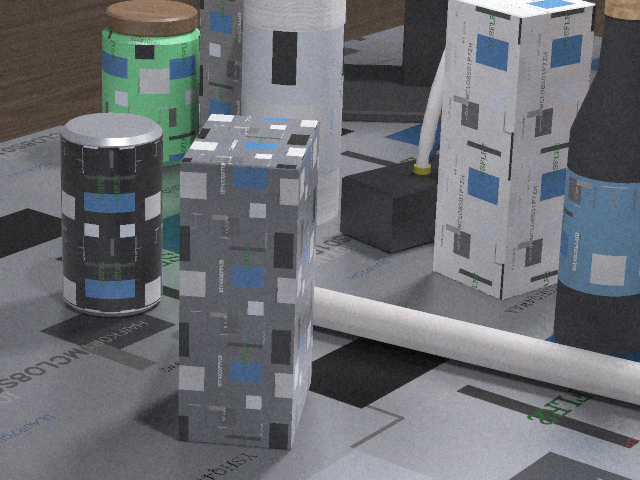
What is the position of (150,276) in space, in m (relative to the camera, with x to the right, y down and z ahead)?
(-0.111, 0.024, 1.191)

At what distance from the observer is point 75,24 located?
525.4cm

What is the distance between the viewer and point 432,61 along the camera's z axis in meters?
1.710

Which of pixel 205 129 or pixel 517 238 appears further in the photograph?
pixel 517 238

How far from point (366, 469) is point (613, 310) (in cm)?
23.4

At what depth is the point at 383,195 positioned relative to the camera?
1.308 metres

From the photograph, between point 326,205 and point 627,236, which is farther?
point 326,205

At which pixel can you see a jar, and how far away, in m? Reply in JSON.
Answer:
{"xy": [154, 68], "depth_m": 1.458}

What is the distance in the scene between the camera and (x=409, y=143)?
1.578 m

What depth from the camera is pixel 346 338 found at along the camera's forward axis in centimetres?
116.9

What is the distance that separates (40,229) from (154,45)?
0.648 ft

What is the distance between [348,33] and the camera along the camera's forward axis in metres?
5.259

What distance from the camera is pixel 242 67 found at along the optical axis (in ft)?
4.448

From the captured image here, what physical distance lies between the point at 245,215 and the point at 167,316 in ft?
0.782

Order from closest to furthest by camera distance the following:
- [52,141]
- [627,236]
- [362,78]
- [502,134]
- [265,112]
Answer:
[627,236], [502,134], [265,112], [52,141], [362,78]

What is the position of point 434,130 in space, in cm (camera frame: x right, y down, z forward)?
(8.5, -8.1, 134.2)

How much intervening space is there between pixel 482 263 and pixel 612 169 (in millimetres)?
158

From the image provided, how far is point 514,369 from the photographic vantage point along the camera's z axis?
1111 mm
